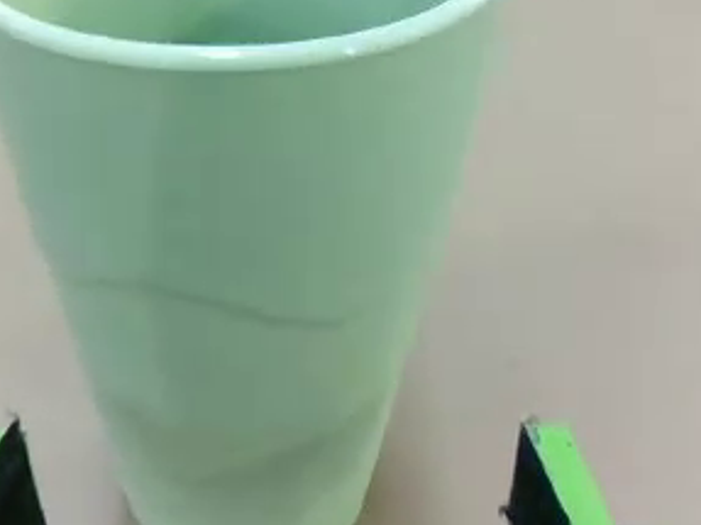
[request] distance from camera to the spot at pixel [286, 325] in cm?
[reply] 13.7 centimeters
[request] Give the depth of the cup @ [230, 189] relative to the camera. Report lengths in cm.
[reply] 11.3 centimeters
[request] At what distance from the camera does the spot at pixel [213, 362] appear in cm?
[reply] 14.3 centimeters
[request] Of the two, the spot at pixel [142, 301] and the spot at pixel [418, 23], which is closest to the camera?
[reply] the spot at pixel [418, 23]
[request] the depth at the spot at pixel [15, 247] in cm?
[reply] 29.9 centimeters
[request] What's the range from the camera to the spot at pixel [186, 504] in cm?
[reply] 18.8 centimeters
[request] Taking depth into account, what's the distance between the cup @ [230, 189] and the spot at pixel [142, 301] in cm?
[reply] 3.1 centimeters
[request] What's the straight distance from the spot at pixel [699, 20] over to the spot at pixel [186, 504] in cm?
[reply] 39.4 centimeters
